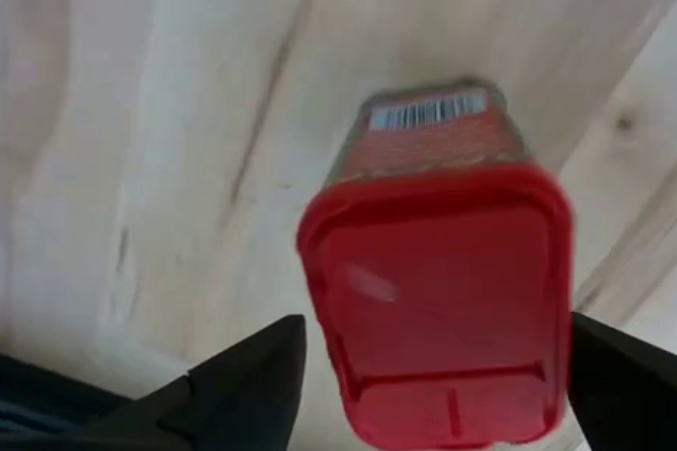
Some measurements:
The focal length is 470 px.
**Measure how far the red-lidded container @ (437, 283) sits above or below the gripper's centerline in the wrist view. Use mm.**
I'd say 22 millimetres up.

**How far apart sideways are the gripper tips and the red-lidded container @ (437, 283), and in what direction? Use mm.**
4 millimetres to the left, more or less.

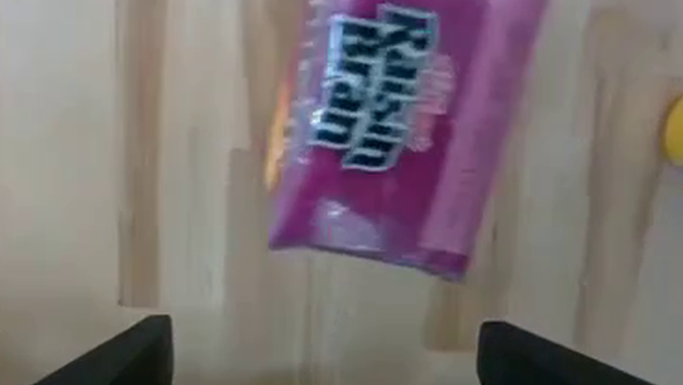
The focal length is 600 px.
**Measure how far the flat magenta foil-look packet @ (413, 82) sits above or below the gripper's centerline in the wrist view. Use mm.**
I'd say 45 millimetres up.

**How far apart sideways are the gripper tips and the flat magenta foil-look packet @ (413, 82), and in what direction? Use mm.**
15 millimetres to the right, more or less.

